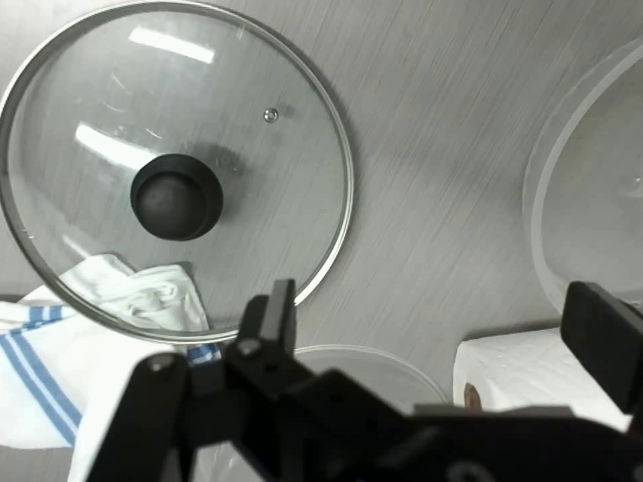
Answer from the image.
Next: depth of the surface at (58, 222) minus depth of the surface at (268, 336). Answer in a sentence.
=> It's 0.246 m deeper.
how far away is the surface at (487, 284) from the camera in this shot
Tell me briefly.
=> Roughly 0.401 m from the viewpoint.
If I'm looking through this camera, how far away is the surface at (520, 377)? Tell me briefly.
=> 0.339 m.
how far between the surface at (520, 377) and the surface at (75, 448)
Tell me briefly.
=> Roughly 0.358 m.
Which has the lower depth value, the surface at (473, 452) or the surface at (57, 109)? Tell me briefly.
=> Going with the surface at (473, 452).
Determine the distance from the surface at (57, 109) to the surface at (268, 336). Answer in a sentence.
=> It's about 0.291 m.
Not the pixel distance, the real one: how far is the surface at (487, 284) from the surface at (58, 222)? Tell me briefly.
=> approx 0.335 m
